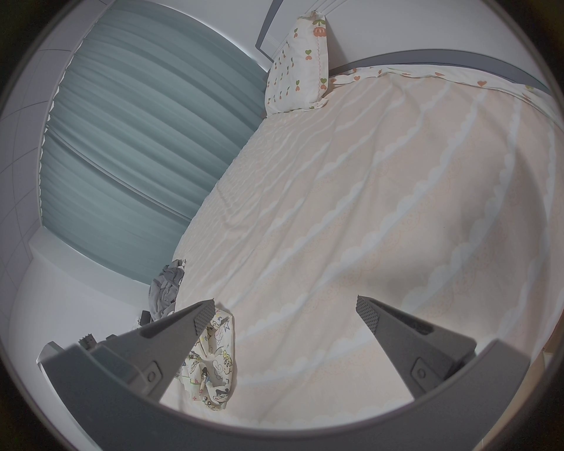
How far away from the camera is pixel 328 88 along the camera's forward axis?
42.3 centimetres

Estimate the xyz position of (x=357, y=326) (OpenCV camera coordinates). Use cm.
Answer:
(7.5, 9.9, 12.4)

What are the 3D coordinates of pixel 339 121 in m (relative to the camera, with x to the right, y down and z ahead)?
(0.136, -0.244, 0.301)

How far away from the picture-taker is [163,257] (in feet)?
5.774

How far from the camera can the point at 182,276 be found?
73.2cm

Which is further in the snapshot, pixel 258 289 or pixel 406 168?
pixel 258 289

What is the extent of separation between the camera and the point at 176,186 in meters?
1.353

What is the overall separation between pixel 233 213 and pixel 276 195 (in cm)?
21.9

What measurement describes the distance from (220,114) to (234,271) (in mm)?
1437

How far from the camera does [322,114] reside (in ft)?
1.268

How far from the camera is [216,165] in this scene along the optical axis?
1.381 meters

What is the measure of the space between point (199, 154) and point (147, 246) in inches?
54.73

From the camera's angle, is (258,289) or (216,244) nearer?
(258,289)

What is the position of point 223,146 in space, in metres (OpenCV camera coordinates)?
(-0.560, -0.761, 1.304)

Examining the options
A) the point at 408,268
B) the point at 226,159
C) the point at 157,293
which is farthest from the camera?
the point at 226,159

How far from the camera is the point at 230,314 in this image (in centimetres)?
27.8

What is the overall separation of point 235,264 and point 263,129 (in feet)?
2.767

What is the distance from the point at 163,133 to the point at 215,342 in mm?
1636

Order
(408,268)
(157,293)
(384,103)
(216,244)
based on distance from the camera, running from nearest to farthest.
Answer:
(408,268) → (384,103) → (216,244) → (157,293)

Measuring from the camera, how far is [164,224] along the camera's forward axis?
1516mm

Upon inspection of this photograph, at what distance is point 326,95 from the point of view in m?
0.434

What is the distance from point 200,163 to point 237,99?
2.323ft

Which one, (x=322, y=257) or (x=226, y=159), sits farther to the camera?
(x=226, y=159)
